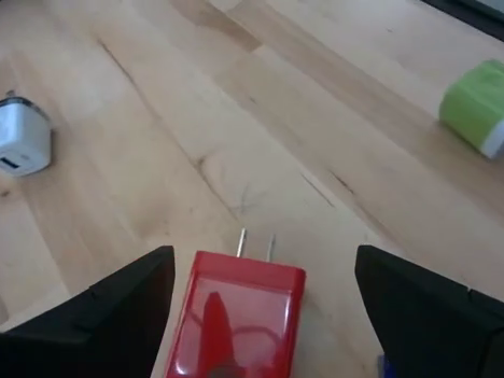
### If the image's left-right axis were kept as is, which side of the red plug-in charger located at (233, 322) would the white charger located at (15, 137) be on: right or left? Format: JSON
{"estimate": "left"}

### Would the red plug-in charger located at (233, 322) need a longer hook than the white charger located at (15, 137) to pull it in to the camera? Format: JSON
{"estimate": "no"}

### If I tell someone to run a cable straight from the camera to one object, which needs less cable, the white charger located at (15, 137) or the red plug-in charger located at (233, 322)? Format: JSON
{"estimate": "the red plug-in charger"}

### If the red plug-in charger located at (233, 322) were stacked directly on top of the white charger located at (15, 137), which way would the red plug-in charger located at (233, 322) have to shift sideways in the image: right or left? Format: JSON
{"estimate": "left"}

